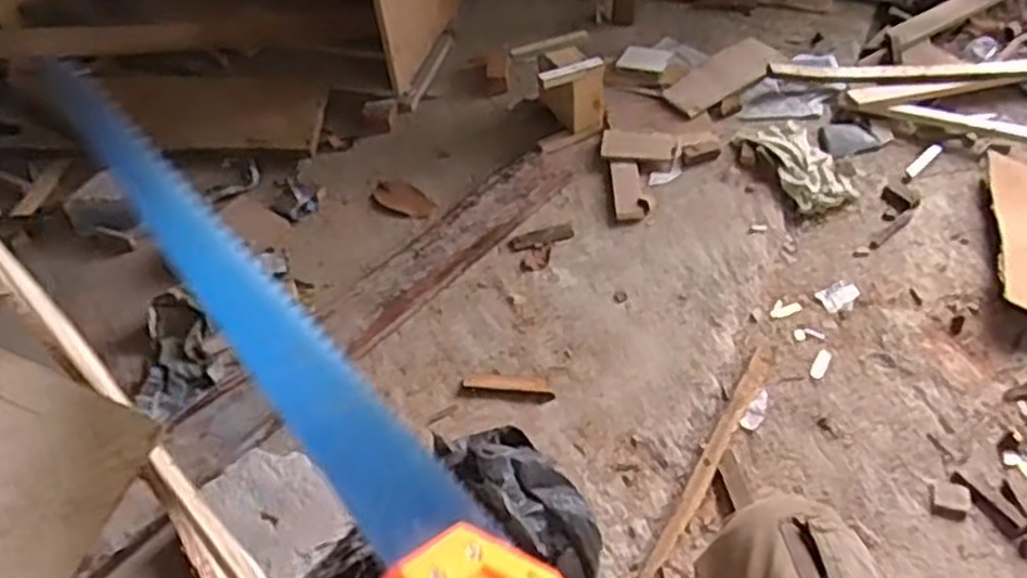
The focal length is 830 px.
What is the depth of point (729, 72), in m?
1.680
